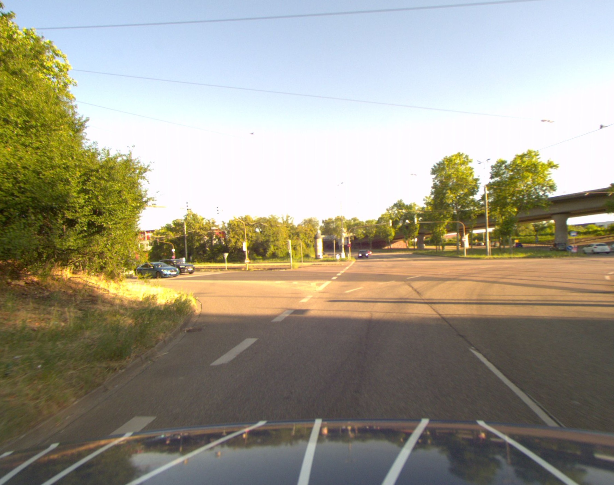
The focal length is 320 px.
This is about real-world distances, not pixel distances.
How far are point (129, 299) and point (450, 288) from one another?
37.0ft

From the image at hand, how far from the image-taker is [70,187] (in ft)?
24.9

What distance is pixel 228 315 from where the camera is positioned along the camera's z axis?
9532 millimetres

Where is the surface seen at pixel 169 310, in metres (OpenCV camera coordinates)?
(-3.98, 2.01, 9.29)

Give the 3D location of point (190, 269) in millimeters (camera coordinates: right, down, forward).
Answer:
(-11534, 2744, 31916)

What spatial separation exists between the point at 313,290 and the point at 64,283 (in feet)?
28.8

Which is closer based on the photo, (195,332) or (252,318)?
(195,332)

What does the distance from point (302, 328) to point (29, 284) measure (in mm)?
7923

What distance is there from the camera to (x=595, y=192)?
6850 cm

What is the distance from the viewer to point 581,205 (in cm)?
7326

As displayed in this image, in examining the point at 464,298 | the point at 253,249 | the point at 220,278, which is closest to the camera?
the point at 464,298

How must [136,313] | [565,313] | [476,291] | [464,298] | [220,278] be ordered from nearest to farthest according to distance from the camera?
[565,313]
[136,313]
[464,298]
[476,291]
[220,278]

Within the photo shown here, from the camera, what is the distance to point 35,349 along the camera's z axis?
4951 millimetres

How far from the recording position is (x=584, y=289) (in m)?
9.76

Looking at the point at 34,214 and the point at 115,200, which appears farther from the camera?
the point at 115,200

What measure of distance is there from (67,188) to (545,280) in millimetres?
16462

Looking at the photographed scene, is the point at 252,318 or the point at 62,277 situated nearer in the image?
the point at 252,318

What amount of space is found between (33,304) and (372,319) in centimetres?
796

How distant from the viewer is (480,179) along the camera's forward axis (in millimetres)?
51068

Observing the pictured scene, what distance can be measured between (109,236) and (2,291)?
299cm

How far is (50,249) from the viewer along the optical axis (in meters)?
7.48

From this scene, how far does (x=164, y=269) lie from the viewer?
92.9 ft

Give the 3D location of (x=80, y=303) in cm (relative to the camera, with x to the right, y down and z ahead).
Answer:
(-605, 166, 863)
